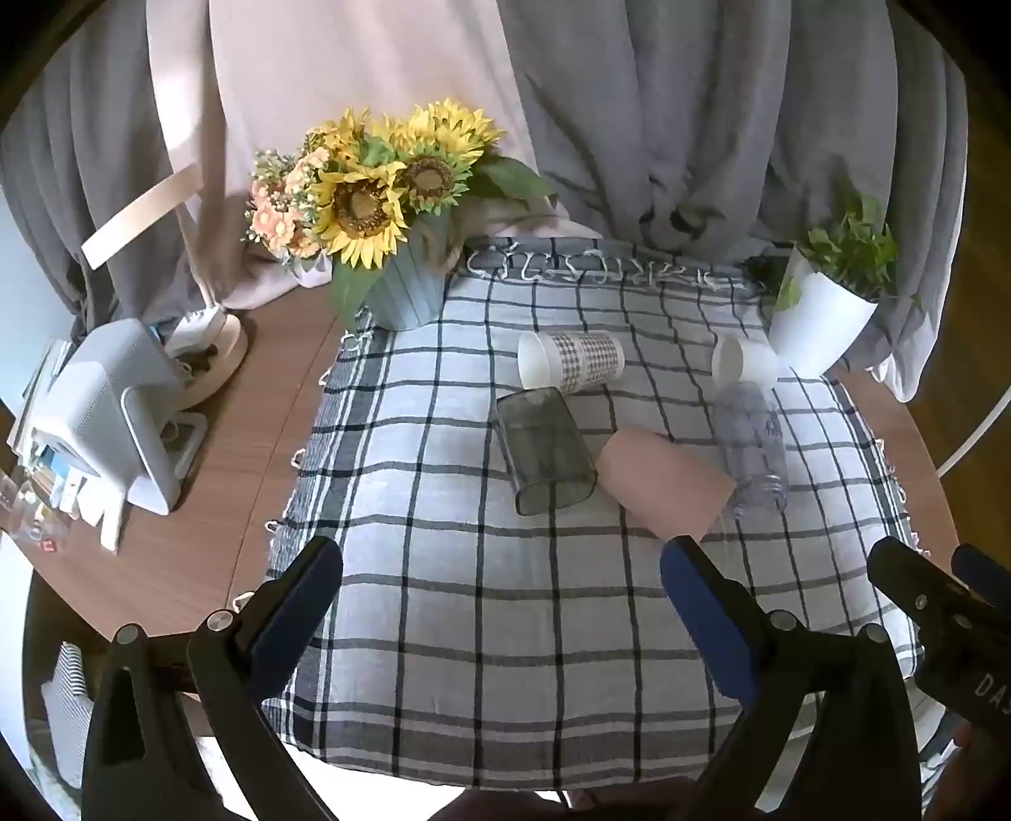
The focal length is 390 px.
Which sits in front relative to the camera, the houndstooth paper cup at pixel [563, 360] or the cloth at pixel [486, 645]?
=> the cloth
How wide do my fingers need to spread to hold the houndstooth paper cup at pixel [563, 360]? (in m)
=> about 0.058 metres
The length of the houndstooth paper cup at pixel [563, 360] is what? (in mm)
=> about 107 millimetres
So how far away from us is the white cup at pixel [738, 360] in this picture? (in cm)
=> about 35.4 centimetres
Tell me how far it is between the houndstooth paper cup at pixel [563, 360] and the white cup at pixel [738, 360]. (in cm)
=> about 19.8 centimetres
